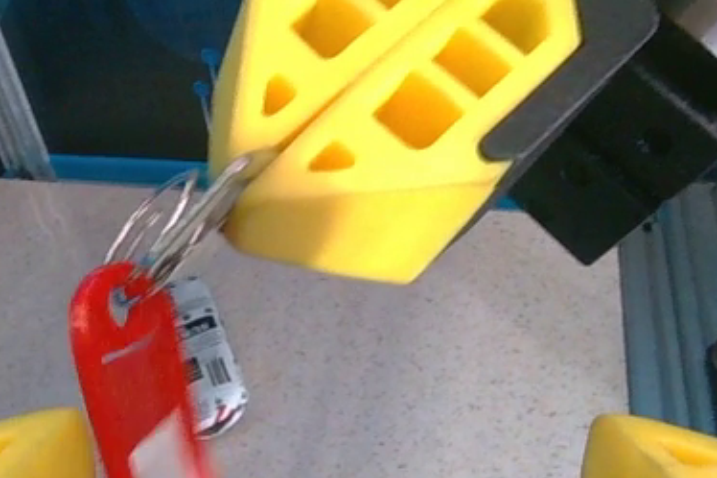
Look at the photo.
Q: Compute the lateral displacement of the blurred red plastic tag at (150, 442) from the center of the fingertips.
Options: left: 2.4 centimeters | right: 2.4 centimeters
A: left: 2.4 centimeters
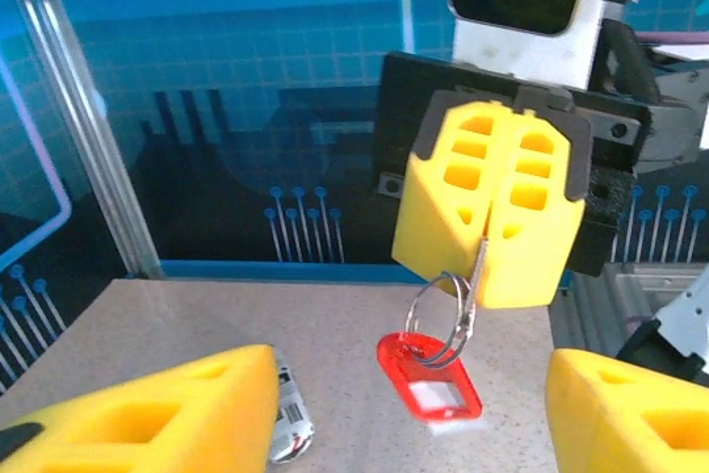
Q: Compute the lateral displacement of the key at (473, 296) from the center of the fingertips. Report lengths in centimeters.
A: right: 1.5 centimeters
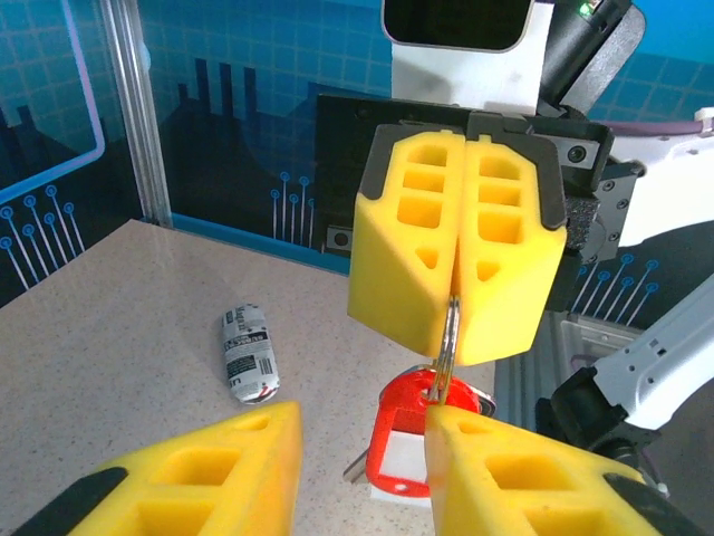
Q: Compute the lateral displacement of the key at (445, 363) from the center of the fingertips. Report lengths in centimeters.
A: right: 1.6 centimeters
